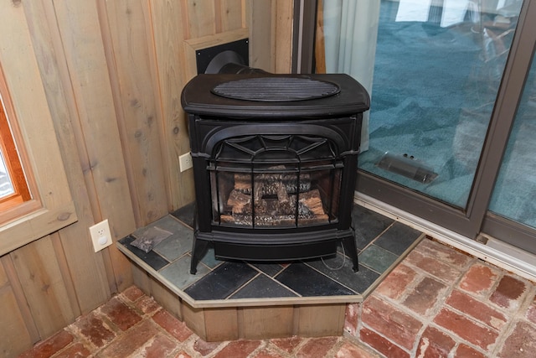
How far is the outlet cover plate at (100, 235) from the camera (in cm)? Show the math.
Opposite edges: (97, 222), (104, 248)
True size ≈ 11.4 cm
Size in pixels = √((104 − 97)² + (248 − 222)²) = 27 px
Focal length ≈ 450 px
Depth = focal length × true size ÷ size in pixels = 450 × 11.4 ÷ 27 = 190.0 cm
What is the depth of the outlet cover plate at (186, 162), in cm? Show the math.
Opposite edges: (185, 153), (185, 171)
True size ≈ 8.6 cm
Size in pixels = 171 − 153 = 18 px
Depth = focal length × true size ÷ size in pixels = 450 × 8.6 ÷ 18 = 215.0 cm
